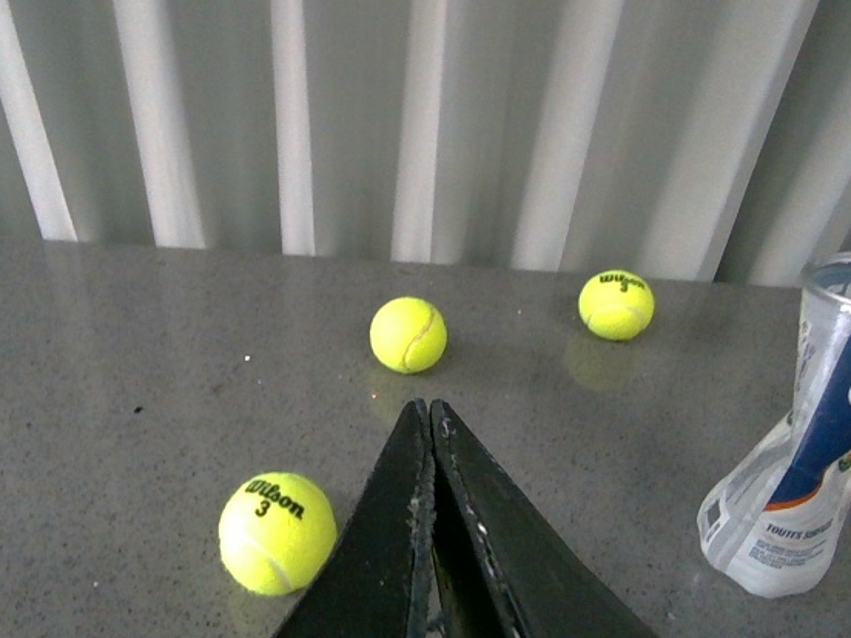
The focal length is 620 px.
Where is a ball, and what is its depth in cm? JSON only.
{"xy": [278, 533], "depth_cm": 33.2}
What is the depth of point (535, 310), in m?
0.65
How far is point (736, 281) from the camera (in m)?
0.74
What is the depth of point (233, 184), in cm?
71.2
